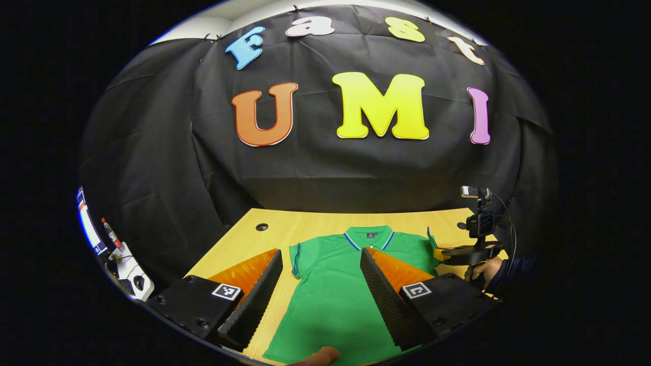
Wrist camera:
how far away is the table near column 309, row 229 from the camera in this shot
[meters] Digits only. 0.583
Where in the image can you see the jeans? can't see any jeans
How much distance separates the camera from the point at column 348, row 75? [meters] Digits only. 0.447
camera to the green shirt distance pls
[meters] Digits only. 0.290
